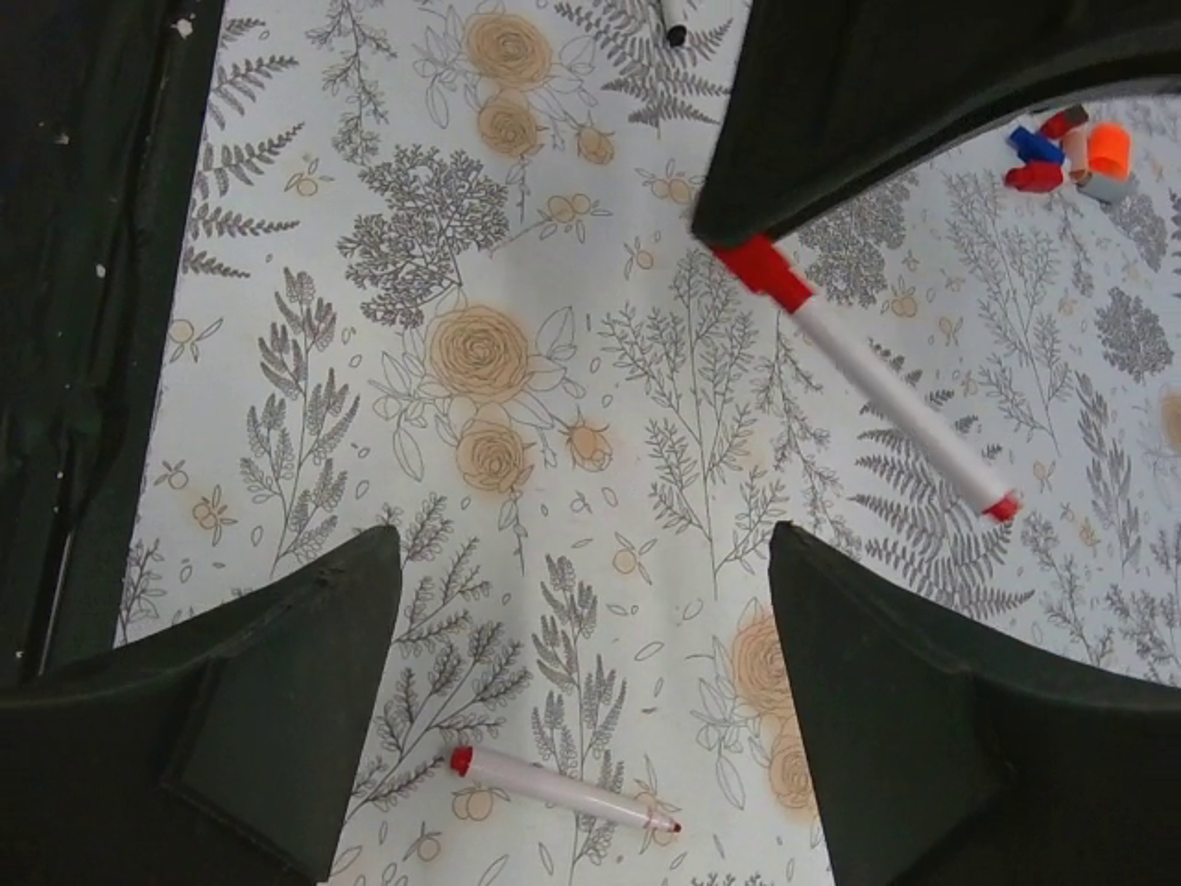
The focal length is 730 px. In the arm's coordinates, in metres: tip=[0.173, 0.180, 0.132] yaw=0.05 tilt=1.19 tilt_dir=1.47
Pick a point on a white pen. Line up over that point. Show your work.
White pen: pixel (489, 766)
Where the gripper would land: (466, 596)
Offset right in the image ≈ 0.009 m
Offset up in the image ≈ -0.056 m
Image right, in the arm's axes = (cos(yaw), sin(yaw)) = (cos(0.05), sin(0.05)) = (0.999, 0.050)
Image up, in the arm's axes = (-sin(yaw), cos(yaw)) = (-0.050, 0.999)
Move = offset right × image right + offset up × image up = 0.009 × (0.999, 0.050) + (-0.056) × (-0.050, 0.999) = (0.012, -0.055) m
Target = tip + move = (0.173, 0.180) + (0.012, -0.055) = (0.185, 0.125) m
Distance to move = √(0.012² + (-0.055)²) = 0.056 m
Already lined up (within 0.02 m)? 0.056 ≥ 0.02, so no
